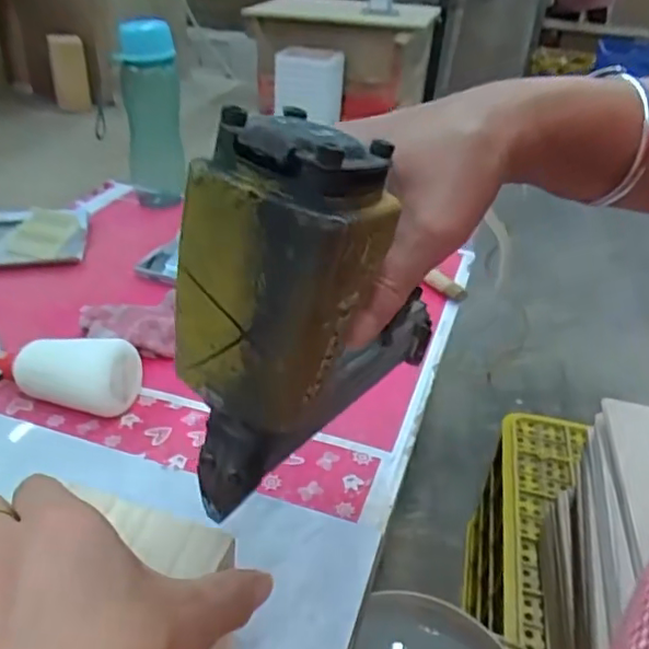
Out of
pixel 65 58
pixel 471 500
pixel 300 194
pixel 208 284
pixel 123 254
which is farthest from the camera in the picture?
pixel 471 500

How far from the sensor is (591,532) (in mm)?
683

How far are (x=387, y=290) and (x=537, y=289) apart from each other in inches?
71.45

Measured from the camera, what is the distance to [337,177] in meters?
0.186

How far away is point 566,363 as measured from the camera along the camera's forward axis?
1.906 metres

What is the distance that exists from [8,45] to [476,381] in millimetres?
1339

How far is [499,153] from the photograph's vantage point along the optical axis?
0.264 meters

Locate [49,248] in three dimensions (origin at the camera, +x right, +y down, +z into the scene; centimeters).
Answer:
(-34.4, -9.5, 78.3)

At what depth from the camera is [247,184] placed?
0.191 m

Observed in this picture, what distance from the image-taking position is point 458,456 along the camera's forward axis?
148.7cm

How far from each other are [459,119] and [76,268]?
60.3cm

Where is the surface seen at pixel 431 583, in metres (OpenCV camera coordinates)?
(0.204, 0.494, 1.185)

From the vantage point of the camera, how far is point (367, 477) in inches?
19.22

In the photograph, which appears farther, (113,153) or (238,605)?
(113,153)

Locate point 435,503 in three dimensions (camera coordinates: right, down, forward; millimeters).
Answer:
(243, 395, 1375)

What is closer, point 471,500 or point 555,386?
point 471,500

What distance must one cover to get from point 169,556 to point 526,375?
1627 mm

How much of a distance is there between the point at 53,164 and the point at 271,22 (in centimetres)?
51.2

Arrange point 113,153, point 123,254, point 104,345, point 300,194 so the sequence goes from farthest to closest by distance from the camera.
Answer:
point 113,153 > point 123,254 > point 104,345 > point 300,194

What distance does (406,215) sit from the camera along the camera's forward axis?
25.6 cm

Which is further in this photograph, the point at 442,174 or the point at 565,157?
the point at 565,157

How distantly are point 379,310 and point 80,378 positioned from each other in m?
0.332

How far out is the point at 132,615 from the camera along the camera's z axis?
0.197 meters
